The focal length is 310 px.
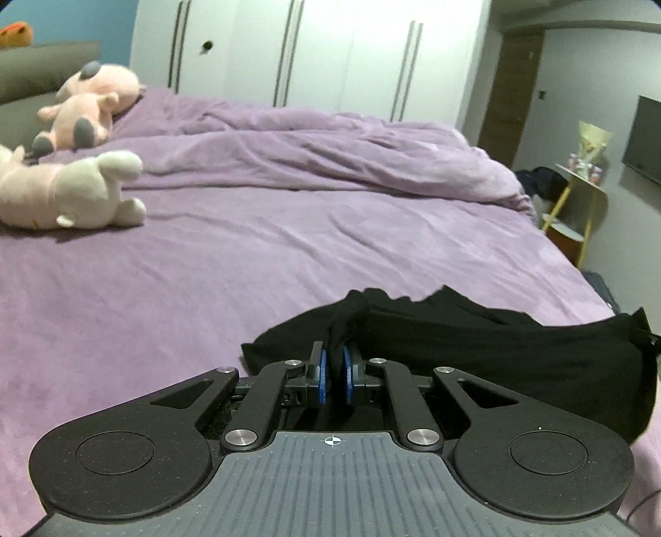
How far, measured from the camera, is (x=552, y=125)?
6.569 ft

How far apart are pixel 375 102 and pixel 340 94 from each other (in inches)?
9.19

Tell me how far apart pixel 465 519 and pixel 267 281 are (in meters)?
0.40

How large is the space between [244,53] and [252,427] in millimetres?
2146

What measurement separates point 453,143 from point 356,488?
106.1 cm

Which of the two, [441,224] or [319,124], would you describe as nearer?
[441,224]

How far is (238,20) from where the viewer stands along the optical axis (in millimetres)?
1415

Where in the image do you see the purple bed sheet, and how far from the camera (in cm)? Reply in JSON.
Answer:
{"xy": [231, 264], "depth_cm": 43.9}

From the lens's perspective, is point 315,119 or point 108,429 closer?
point 108,429

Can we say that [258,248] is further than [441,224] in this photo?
No

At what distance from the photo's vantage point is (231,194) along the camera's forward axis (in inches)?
25.46

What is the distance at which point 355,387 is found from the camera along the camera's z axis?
3.92 inches

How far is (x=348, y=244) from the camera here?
0.54 metres

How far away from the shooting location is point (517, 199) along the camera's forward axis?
929 millimetres

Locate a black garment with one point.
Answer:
[516, 354]

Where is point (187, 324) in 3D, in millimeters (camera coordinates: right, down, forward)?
(-167, 60, 326)

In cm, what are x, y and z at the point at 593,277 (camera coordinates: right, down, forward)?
(175.1, 3.6, 152.4)

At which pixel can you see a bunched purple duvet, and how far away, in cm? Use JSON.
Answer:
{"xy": [330, 153], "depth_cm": 76.2}

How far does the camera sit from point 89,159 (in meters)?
0.39

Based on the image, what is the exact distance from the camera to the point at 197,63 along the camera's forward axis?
1.56 m
